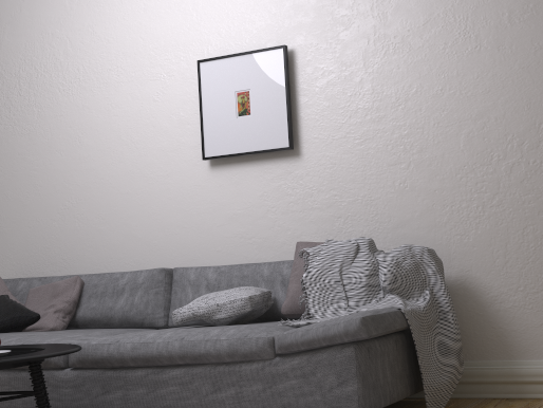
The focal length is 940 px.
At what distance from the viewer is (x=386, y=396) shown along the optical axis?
3879 millimetres

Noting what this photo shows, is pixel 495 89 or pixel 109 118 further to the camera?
pixel 109 118

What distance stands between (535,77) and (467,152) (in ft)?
1.63

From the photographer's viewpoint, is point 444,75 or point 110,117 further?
point 110,117

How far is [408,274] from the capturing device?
14.3ft

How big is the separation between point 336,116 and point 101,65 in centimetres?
165

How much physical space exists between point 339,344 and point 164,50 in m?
2.53

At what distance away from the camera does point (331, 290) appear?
440 cm

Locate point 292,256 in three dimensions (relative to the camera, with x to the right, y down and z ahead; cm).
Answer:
(11, 29, 513)

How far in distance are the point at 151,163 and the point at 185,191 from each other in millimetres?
299

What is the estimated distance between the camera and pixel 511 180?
14.9ft

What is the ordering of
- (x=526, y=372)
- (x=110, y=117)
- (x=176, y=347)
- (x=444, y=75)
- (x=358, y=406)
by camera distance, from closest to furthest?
(x=358, y=406) → (x=176, y=347) → (x=526, y=372) → (x=444, y=75) → (x=110, y=117)

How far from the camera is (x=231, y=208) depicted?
5331 mm

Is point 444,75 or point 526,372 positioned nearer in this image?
point 526,372

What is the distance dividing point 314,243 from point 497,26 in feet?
4.64

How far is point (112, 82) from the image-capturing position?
5.78 meters

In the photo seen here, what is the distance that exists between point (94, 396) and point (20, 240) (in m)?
2.07

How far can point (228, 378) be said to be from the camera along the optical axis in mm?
3956

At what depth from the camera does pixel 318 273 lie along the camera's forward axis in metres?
4.45

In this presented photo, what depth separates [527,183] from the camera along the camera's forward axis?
4500 mm

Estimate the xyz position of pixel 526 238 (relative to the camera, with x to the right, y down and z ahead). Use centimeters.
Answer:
(124, 17, 450)

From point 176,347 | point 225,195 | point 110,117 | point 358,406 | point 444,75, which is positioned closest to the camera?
point 358,406

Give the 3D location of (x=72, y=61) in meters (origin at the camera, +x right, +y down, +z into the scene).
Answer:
(-1.24, -0.89, 5.94)
